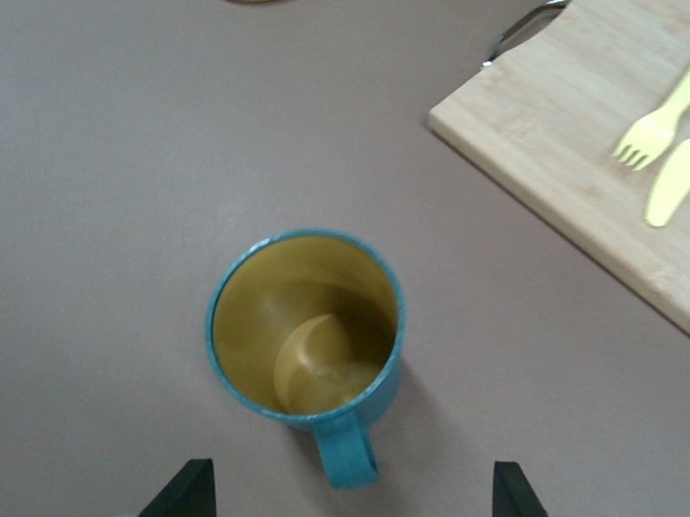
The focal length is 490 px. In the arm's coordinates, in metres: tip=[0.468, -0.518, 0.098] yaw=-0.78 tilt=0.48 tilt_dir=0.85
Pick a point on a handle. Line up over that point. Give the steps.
Handle: pixel (343, 438)
Where the gripper would land: (372, 496)
Error right in the picture ≈ -0.006 m
Error up in the picture ≈ 0.021 m
Picture right, in the arm's axes = (cos(yaw), sin(yaw)) = (cos(-0.78), sin(-0.78)) = (0.711, -0.703)
Picture up, in the arm's axes = (-sin(yaw), cos(yaw)) = (0.703, 0.711)
Move = error right × picture right + error up × picture up = -0.006 × (0.711, -0.703) + 0.021 × (0.703, 0.711) = (0.010, 0.019) m
Goal = tip + move = (0.468, -0.518) + (0.010, 0.019) = (0.478, -0.499) m
Length of the move = √(0.010² + 0.019²) = 0.021 m
Already lined up (within 0.02 m)? 0.021 ≥ 0.02, so no
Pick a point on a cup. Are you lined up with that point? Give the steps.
Cup: pixel (306, 314)
Where the gripper would land: (372, 496)
Error right in the picture ≈ -0.038 m
Error up in the picture ≈ 0.102 m
Picture right, in the arm's axes = (cos(yaw), sin(yaw)) = (cos(-0.78), sin(-0.78)) = (0.711, -0.703)
Picture up, in the arm's axes = (-sin(yaw), cos(yaw)) = (0.703, 0.711)
Move = error right × picture right + error up × picture up = -0.038 × (0.711, -0.703) + 0.102 × (0.703, 0.711) = (0.045, 0.099) m
Goal = tip + move = (0.468, -0.518) + (0.045, 0.099) = (0.513, -0.419) m
Length of the move = √(0.045² + 0.099²) = 0.109 m
Lined up (within 0.02 m)? 0.109 ≥ 0.02, so no
